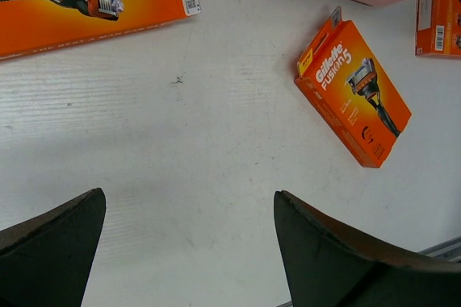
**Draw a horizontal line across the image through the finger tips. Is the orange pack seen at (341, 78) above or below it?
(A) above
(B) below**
(A) above

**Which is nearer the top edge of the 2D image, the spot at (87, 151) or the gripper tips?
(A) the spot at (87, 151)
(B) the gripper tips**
(A) the spot at (87, 151)

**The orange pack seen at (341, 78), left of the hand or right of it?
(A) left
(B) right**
(B) right

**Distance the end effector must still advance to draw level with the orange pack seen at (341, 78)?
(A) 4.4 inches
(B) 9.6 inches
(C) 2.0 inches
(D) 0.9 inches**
(B) 9.6 inches

